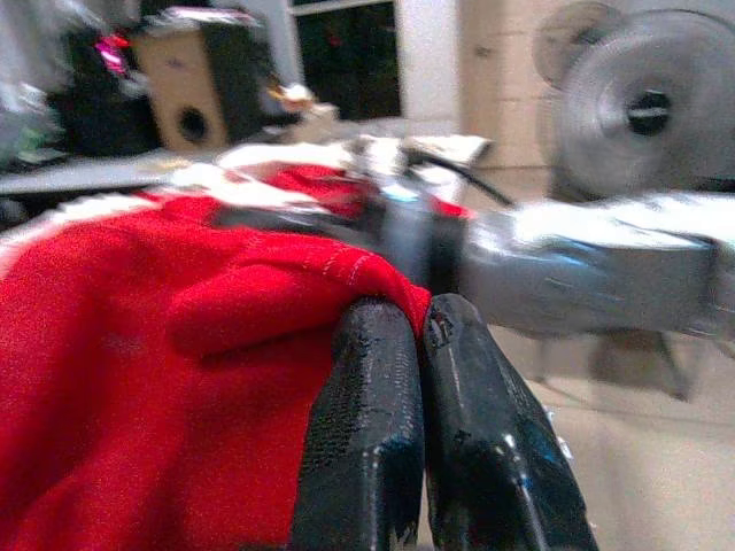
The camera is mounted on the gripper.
Point to the red cloth.

x=172, y=378

